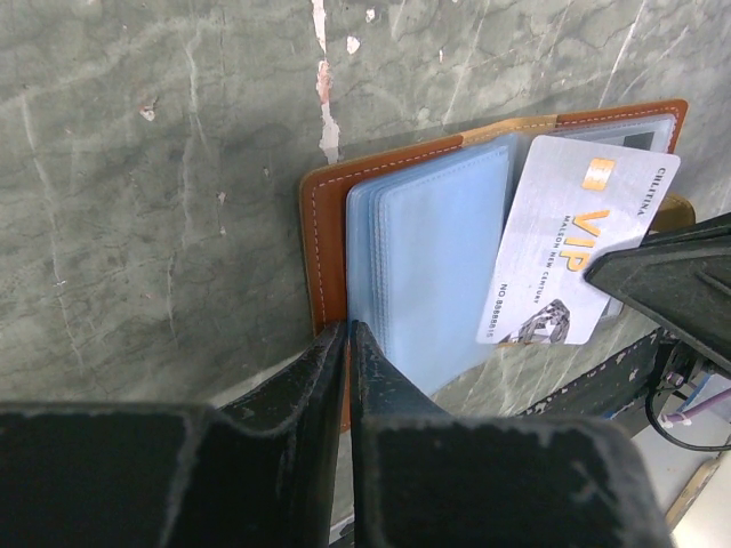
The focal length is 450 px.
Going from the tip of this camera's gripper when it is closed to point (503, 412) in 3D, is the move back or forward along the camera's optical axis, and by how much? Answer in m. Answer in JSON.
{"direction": "forward", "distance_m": 0.098}

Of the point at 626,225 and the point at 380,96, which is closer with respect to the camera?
the point at 380,96

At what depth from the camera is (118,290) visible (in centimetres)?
11.0

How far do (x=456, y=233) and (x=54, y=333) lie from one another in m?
0.115

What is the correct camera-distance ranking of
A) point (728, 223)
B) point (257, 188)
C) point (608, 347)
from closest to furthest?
1. point (257, 188)
2. point (728, 223)
3. point (608, 347)

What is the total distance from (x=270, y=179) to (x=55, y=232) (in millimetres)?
51

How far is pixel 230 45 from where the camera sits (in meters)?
0.101

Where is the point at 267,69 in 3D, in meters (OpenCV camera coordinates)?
(-0.023, -0.050, 0.108)

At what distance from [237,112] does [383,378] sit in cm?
7.2

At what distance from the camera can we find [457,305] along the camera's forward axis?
6.44 inches

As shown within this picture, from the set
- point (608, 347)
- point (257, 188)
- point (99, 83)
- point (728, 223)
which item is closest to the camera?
point (99, 83)

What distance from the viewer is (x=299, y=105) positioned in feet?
0.379

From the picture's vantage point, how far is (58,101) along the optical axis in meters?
0.089

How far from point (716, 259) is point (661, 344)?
20.7 centimetres

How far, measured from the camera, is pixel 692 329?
0.173 metres

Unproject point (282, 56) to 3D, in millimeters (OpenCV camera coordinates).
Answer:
(-20, -54, 108)

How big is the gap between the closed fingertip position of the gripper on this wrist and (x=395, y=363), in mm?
18

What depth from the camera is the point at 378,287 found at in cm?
13.8

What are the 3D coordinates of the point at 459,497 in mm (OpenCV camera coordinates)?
(6, 15, 30)

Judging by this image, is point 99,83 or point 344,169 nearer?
point 99,83

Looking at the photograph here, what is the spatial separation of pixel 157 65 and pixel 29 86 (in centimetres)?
2.4

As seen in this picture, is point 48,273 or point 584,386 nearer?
point 48,273

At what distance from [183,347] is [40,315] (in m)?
0.035

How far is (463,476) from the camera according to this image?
0.102ft

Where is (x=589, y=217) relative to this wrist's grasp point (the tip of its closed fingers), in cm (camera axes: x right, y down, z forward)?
(8.1, -4.1, 1.4)

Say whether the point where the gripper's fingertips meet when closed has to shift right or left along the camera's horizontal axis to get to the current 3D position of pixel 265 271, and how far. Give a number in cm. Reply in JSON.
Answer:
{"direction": "left", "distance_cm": 3.0}

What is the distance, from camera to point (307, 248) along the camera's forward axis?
0.129 meters
